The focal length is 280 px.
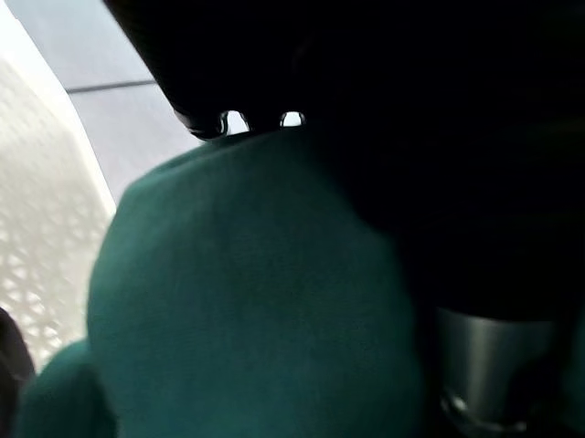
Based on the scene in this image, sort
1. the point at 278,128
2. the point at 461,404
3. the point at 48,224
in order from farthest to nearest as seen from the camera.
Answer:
the point at 48,224, the point at 278,128, the point at 461,404

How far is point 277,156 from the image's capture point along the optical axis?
0.073 metres

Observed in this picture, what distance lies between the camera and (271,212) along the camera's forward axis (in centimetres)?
7.0

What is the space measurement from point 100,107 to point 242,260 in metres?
0.460

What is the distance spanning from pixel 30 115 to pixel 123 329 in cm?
18.3

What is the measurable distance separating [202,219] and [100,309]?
3.1 cm

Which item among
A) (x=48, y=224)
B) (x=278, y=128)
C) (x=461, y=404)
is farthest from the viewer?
(x=48, y=224)

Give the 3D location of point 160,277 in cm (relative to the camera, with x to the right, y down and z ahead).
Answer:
(-3.2, 0.9, 6.6)

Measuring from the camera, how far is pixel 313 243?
0.072 metres

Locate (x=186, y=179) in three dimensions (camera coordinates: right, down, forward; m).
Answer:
(-0.031, -0.016, 0.078)

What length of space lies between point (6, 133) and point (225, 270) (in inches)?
7.50

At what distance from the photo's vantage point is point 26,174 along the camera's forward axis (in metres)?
0.169

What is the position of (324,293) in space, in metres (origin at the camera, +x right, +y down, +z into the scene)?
(0.007, 0.015, 0.076)

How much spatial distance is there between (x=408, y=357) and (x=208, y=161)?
73 mm

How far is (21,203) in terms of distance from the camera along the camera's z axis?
16.5cm

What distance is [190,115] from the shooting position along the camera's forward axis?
0.091 metres

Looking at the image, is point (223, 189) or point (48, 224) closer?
point (223, 189)

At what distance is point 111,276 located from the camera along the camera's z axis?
2.76 inches

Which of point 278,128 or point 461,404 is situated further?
point 278,128

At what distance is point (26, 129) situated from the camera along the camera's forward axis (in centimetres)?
16.7

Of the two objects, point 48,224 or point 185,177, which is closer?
point 185,177

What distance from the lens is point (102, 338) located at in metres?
0.064
